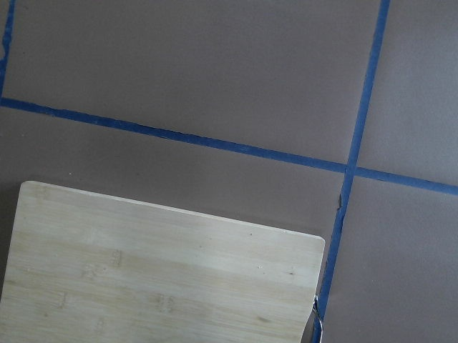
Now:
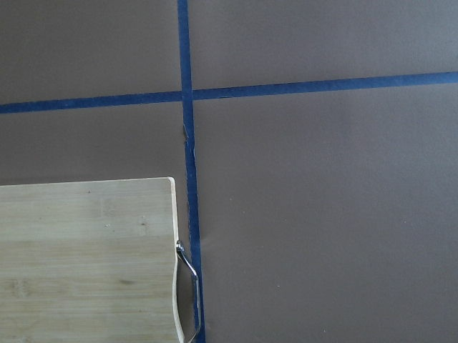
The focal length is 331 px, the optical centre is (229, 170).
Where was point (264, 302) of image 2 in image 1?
out of view
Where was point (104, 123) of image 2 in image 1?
[272, 174]
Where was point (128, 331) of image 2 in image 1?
out of view
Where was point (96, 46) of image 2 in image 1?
[283, 106]
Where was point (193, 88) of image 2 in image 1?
[357, 165]
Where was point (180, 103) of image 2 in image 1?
[343, 174]
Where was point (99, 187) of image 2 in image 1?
[260, 232]
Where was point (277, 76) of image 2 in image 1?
[429, 174]
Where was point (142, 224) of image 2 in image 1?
[291, 273]
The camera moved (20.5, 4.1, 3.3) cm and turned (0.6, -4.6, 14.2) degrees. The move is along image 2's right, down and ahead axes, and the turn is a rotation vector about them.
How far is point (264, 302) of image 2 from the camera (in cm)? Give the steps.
Match in image 1: out of view, so can't triangulate
Depth by eye ~ 32.8 cm
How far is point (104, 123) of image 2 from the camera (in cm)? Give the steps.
Match in image 1: (272, 174)
Lens distortion: small
Corrected for the turn = (272, 174) rotated by (-0.6, 4.6, -14.2) degrees = (299, 163)
Disparity in x = 299 - 104 = 195 px
Pixels from centre = 299 - 229 = 70 px
Depth = (focal length * move right - pixels from centre * move ahead) / disparity = (331 * 20.5 - 70 * 3.3) / 195 = (6785.5 - 231) / 195 = 6554.5 / 195 = 33.6 cm
